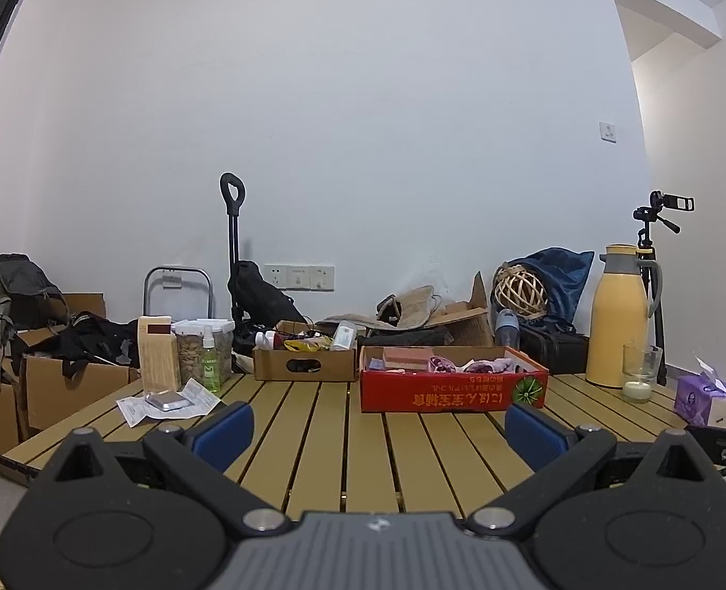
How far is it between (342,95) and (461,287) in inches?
33.50

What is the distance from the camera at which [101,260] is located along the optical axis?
136.3 centimetres

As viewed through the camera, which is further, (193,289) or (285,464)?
(193,289)

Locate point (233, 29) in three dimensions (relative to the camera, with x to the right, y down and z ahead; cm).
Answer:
(-55.6, -112.0, 132.5)

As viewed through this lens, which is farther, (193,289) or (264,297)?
(193,289)

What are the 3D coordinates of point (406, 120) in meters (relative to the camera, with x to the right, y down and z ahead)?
(0.154, -0.654, 1.365)

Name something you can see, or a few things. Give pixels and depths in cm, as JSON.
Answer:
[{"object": "green spray bottle", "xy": [208, 359], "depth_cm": 70.0}, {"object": "pale wooden upright box", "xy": [158, 352], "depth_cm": 66.3}]

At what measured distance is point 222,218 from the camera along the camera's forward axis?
1.374 metres

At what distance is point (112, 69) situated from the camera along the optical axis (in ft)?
4.300

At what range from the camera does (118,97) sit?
4.343ft

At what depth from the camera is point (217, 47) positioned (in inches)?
52.30

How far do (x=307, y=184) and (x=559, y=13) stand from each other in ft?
4.744

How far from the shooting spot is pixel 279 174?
137.1 centimetres

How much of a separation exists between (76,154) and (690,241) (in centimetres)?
346.0

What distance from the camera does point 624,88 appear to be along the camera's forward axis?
1.350 metres

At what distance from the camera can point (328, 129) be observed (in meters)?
1.363

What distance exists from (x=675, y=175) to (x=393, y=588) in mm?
3062

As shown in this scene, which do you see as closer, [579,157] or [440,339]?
[440,339]
